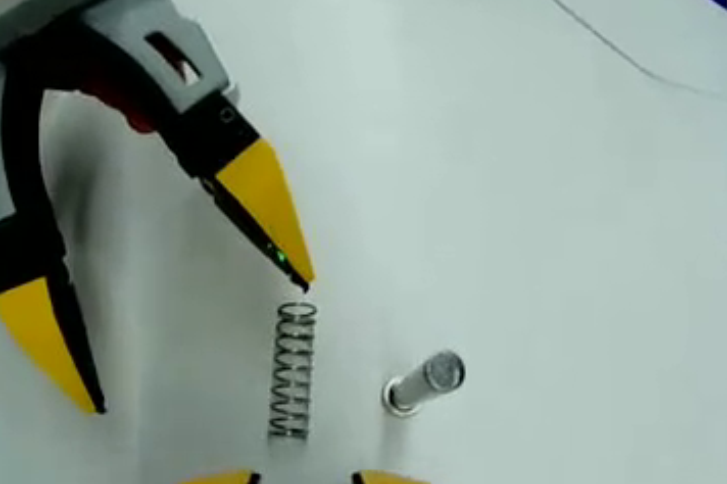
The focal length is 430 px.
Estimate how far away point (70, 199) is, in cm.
20.3
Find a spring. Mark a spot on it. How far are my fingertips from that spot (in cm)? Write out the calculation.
Where the fingertips would meet: pixel (319, 469), depth ≈ 12.5 cm
Spring: pixel (297, 317), depth ≈ 17.4 cm
Forward = object depth − fingertip depth = 17.4 − 12.5 = 4.9 cm
Right of the fingertips ≈ -0.8 cm
Down from the fingertips ≈ -4.4 cm
Total distance = √(forward² + right² + down²) = √(4.9² + (-0.8)² + (-4.4)²) = 6.6 cm
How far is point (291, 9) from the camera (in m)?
0.264
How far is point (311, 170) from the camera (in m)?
0.206
